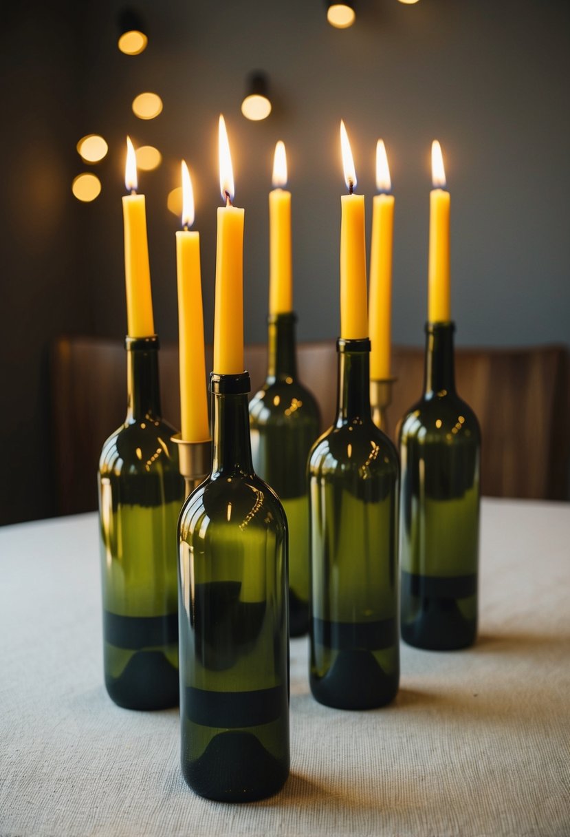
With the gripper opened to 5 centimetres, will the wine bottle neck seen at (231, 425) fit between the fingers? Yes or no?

Yes

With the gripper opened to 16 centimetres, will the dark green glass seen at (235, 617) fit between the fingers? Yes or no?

Yes

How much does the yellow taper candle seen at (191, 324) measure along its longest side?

Approximately 21.4 centimetres

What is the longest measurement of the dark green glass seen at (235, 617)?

Approximately 30.6 centimetres

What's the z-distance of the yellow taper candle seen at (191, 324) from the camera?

Approximately 104.6 centimetres

